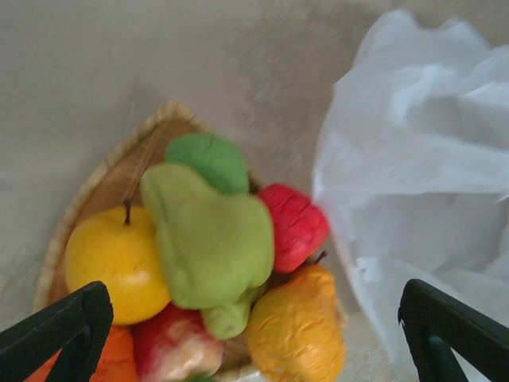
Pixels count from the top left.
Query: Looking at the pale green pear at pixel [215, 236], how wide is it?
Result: 6.3 cm.
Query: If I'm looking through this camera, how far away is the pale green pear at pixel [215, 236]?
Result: 15.6 cm.
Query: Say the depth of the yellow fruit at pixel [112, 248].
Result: 18.0 cm.
